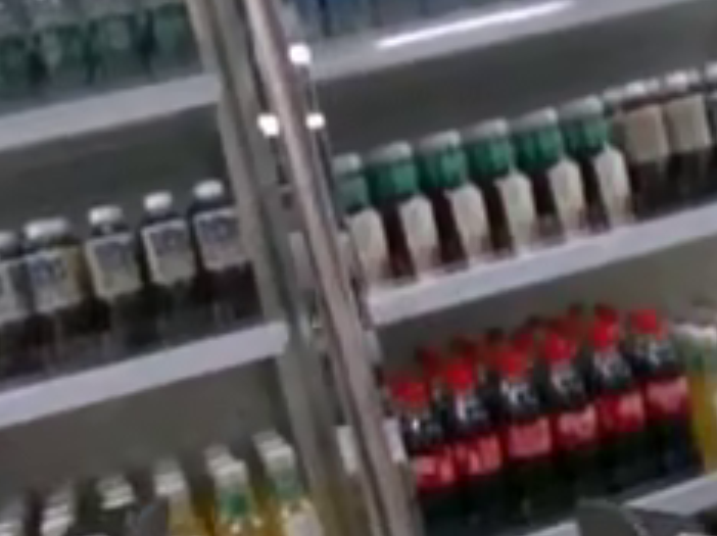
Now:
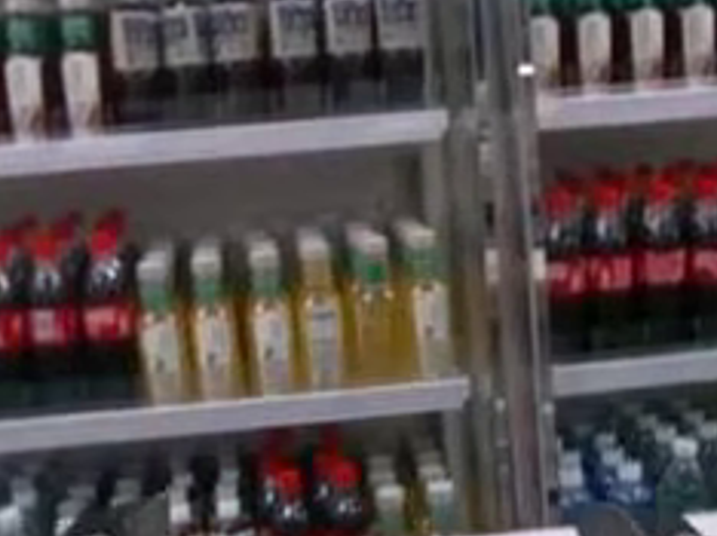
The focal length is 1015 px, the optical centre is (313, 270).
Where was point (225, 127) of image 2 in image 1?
[57, 378]
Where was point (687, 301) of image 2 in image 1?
[561, 469]
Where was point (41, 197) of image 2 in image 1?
out of view
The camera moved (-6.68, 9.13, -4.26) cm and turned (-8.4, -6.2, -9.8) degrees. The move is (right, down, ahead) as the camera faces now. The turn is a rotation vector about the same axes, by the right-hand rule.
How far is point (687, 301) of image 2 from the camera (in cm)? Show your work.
In image 1: (561, 469)
Lens distortion: small
Without the rotation = (561, 469) rotated by (8.4, 6.2, 9.8) degrees = (648, 371)
Parallax in y = 371 - 301 = 70 px
Pixels from centre = 371 - 270 = 101 px
Depth = (focal length · move down - pixels from centre · move ahead) / parallax = (1015 · 9.13 - 101 · (-4.26)) / 70 = (9266.95 - (-430.26)) / 70 = 9697.21 / 70 = 138.5 cm
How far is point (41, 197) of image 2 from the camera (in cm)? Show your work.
In image 1: out of view, so can't triangulate
Estimated depth ≈ 160.9 cm
